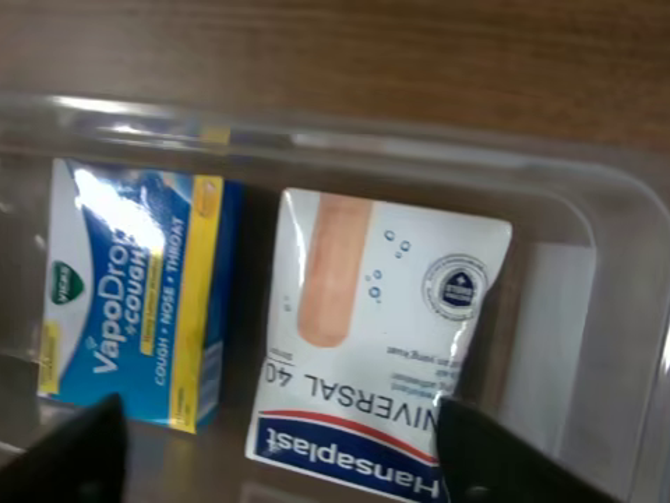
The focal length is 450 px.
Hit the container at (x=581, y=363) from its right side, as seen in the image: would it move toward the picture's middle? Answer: yes
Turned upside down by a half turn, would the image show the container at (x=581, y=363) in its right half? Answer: no
